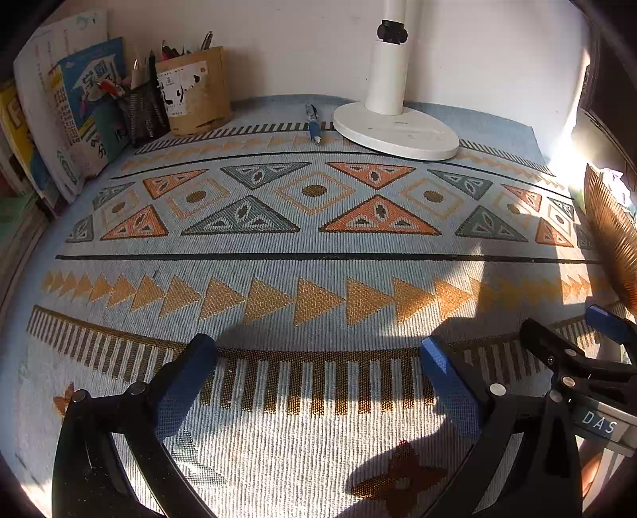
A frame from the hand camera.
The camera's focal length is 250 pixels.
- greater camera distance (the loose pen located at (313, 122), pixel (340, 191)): the loose pen located at (313, 122)
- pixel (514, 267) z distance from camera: 0.140 m
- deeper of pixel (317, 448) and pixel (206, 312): pixel (206, 312)
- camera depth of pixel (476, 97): 0.269 m
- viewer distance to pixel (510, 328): 0.113 m
